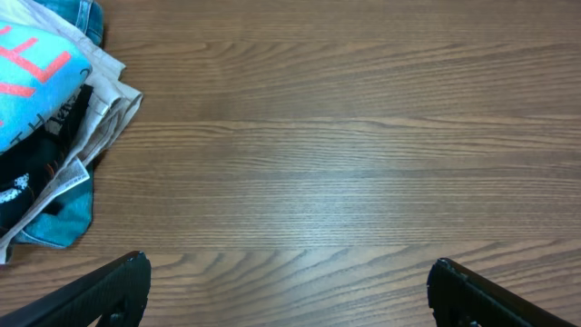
(1) Tell me how far the end effector's fingertips are from the cloth at <45, 68>. (in mm) Number only.
Solution: 253
